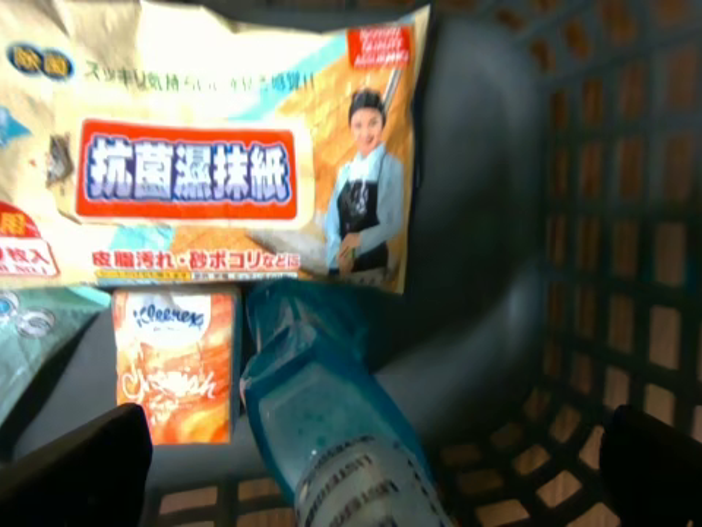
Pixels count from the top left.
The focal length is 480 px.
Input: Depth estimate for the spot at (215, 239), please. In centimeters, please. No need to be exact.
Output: It's roughly 20 centimeters from the lens.
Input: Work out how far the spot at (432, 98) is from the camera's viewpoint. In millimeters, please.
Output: Its depth is about 254 millimeters.
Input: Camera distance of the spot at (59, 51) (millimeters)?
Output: It's 186 millimeters away.
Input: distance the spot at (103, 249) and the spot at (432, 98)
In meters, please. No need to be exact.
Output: About 0.18 meters.
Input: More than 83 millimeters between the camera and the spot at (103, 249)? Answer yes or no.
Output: Yes
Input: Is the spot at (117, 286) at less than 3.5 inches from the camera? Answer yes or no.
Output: No
